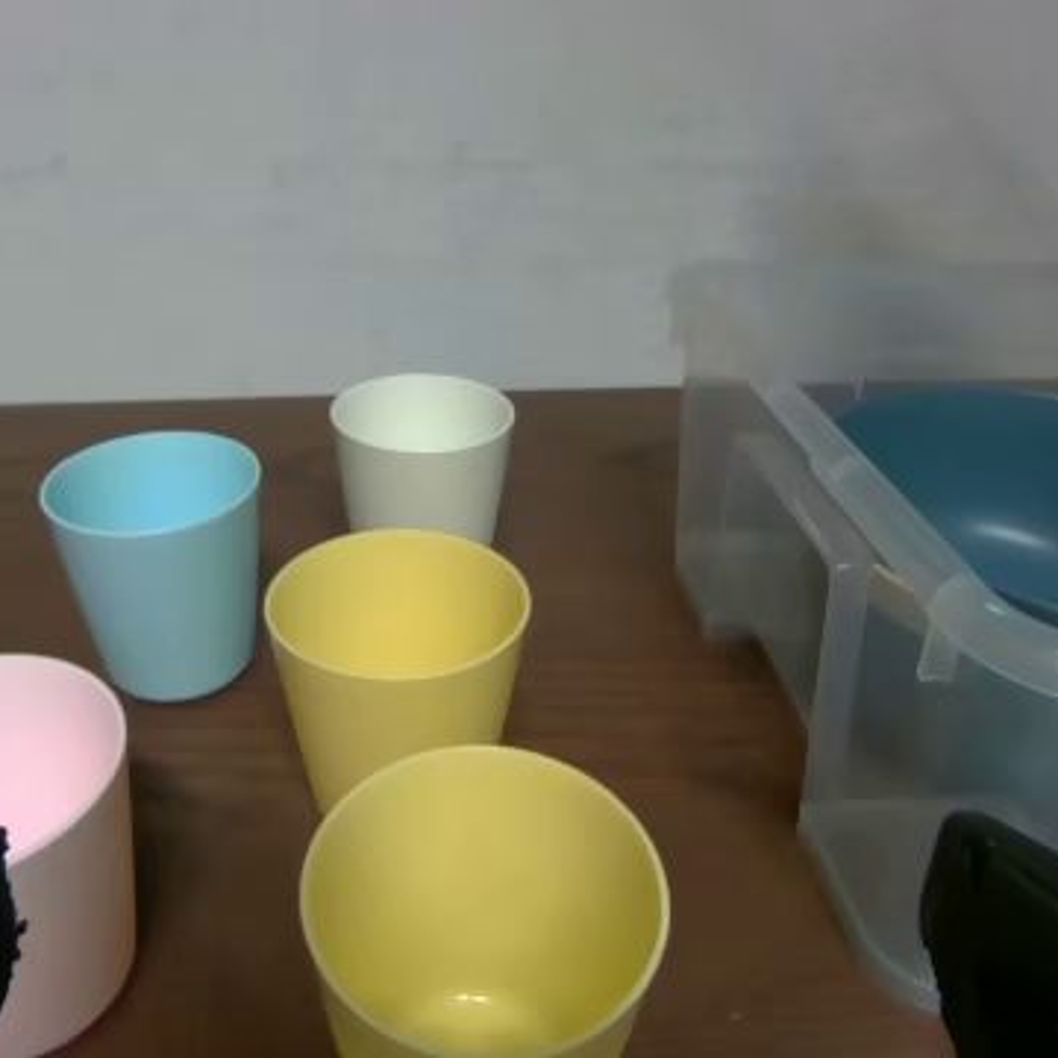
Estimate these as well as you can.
Input: How long is the light blue cup at <154, 498> from one end to the other, in cm? Answer in a sentence.
Output: The real-world length of the light blue cup at <154, 498> comes to approximately 9.9 cm.
Input: I'm curious how wide the light blue cup at <154, 498> is. I need it in cm. Answer in a sentence.
Output: To fit around the light blue cup at <154, 498>, the fingers should spread 6.6 cm.
